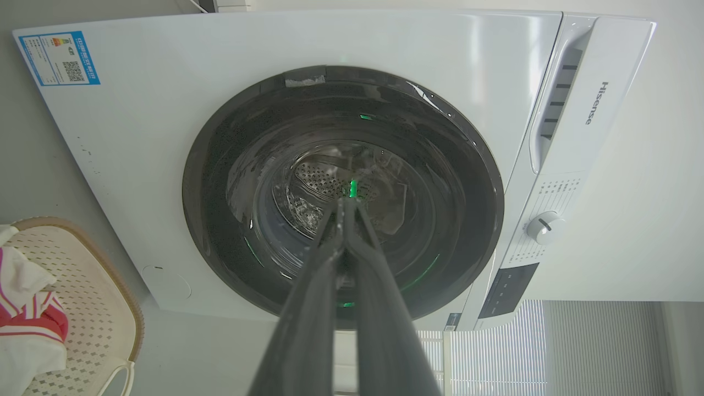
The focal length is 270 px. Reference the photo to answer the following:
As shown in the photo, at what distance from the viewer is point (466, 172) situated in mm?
378

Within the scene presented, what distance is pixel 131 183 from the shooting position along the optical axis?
0.46 m

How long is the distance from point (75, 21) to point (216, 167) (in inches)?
17.14

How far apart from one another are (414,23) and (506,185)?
27.4cm

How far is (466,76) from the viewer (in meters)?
0.33

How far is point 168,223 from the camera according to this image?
19.58 inches

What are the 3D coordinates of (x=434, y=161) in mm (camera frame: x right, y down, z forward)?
(118, -40, 384)

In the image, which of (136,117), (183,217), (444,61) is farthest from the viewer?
(183,217)

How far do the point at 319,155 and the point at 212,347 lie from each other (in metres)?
0.86

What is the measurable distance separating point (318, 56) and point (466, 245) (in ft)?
1.17

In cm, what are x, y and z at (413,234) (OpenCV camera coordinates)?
(11.3, 8.1, 48.6)

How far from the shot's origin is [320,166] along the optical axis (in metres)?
0.47

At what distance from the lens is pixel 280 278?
20.58 inches

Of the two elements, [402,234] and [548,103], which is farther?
[402,234]

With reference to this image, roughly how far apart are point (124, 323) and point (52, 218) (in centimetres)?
22.6

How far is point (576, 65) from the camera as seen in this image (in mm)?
325

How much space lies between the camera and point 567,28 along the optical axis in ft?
0.99

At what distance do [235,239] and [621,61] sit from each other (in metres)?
0.62

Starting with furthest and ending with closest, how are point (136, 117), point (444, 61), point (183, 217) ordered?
point (183, 217) → point (136, 117) → point (444, 61)

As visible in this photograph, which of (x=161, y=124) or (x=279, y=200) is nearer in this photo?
(x=161, y=124)

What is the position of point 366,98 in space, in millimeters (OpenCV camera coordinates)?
(19, -113, 334)

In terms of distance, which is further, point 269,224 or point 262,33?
point 269,224

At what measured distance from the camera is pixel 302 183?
0.49 metres
